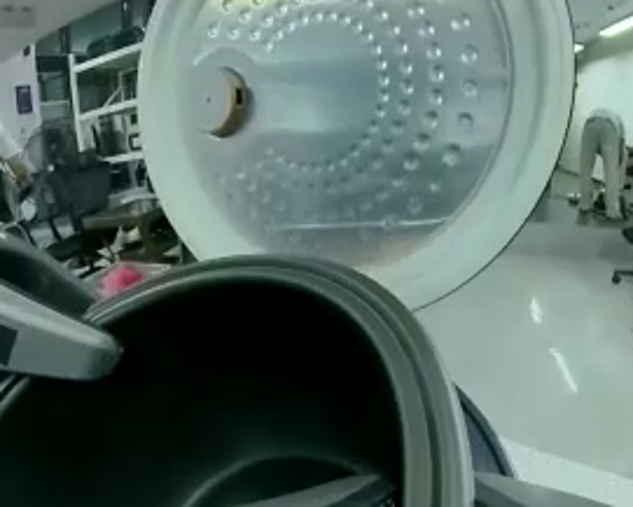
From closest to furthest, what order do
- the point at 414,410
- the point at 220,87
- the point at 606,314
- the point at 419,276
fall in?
1. the point at 414,410
2. the point at 419,276
3. the point at 220,87
4. the point at 606,314

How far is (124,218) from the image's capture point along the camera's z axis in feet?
9.182

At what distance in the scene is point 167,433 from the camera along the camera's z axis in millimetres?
186

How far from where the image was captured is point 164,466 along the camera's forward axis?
7.18 inches

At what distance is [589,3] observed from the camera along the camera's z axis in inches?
120.47

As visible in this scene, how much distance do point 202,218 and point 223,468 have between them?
0.157m

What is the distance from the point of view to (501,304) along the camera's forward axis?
6.496 ft

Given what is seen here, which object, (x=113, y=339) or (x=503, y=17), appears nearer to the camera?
(x=503, y=17)

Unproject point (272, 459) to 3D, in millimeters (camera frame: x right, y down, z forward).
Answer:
(-27, 102, 167)

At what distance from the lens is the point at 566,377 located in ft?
4.280

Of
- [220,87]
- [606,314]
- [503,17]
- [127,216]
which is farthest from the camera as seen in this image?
[127,216]

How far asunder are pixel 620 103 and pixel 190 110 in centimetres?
541.5

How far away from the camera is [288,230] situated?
22.8cm

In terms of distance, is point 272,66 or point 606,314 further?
point 606,314

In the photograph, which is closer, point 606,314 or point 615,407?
point 615,407

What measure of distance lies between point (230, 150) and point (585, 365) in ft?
6.081

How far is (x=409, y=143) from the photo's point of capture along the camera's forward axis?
17.6 centimetres

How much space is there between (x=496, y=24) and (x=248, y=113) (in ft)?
0.475

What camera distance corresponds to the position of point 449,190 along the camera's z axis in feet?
0.560

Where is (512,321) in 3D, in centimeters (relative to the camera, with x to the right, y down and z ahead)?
(112.5, 38.6, 180.3)

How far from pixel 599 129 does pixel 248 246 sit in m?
3.551

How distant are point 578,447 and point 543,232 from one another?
8.229 feet

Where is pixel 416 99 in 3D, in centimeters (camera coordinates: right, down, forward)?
(4.6, -7.9, 16.8)
